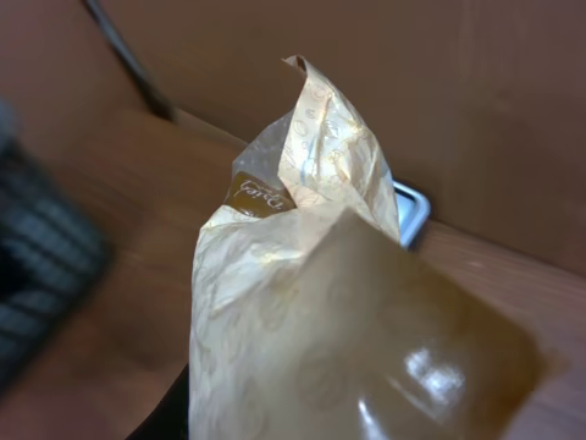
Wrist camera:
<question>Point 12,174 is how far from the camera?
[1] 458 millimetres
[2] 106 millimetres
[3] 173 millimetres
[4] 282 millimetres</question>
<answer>1</answer>
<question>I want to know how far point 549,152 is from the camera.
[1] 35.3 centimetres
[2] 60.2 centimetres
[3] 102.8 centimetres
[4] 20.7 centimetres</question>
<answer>1</answer>
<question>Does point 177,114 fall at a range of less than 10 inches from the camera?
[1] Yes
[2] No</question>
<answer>2</answer>
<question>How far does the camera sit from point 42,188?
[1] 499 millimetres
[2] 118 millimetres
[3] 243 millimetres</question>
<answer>1</answer>
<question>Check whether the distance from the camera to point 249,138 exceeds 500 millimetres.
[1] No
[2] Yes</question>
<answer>2</answer>
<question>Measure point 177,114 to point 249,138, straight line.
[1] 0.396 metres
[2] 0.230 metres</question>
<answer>2</answer>
